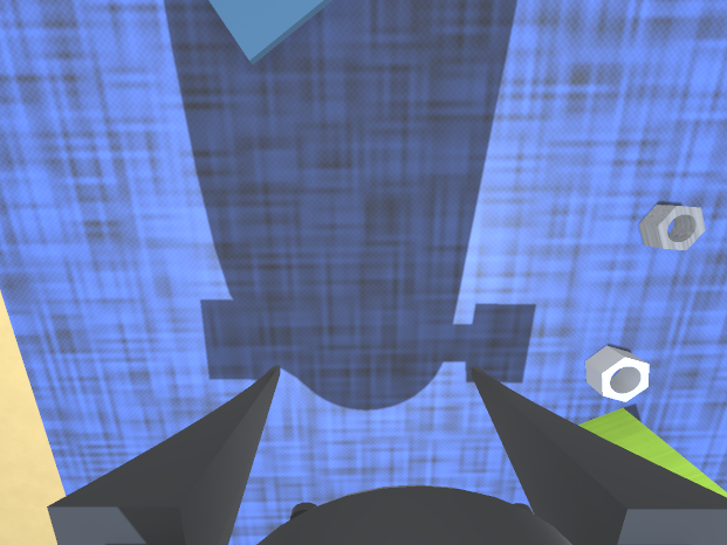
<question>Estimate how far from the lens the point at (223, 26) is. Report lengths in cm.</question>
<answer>~10.7 centimetres</answer>
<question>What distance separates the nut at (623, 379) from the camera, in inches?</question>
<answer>~5.6 inches</answer>
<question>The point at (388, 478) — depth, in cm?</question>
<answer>~15.7 centimetres</answer>
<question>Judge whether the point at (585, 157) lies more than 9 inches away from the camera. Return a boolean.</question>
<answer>false</answer>
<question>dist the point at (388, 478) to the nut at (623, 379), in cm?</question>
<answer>~11.8 centimetres</answer>
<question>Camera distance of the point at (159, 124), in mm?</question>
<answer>~114 millimetres</answer>
